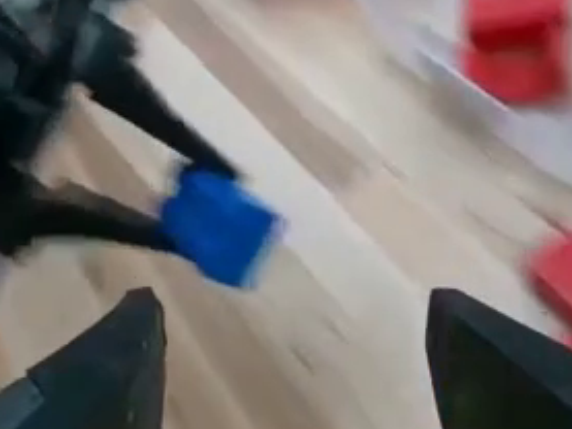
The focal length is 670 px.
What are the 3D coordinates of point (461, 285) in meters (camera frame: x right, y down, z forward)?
(0.100, 0.041, 0.396)

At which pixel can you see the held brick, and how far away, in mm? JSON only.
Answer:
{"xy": [221, 225], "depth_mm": 243}

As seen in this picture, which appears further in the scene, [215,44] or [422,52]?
[215,44]

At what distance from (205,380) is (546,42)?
29.5cm

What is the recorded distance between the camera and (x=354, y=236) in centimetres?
43.3

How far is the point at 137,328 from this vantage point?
0.088m

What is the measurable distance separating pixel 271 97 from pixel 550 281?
9.66 inches

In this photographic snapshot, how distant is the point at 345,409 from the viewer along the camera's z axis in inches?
15.27

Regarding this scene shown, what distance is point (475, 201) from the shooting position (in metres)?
0.414

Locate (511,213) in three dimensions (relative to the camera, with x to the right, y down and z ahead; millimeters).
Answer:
(130, -1, 403)

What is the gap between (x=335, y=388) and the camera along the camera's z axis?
0.396 metres

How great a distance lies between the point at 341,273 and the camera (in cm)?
42.5

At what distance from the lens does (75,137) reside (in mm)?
567

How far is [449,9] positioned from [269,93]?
140 millimetres

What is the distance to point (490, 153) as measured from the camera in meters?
0.424

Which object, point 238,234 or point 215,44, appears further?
point 215,44

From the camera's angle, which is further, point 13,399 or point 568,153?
point 568,153

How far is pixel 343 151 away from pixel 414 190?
58 millimetres
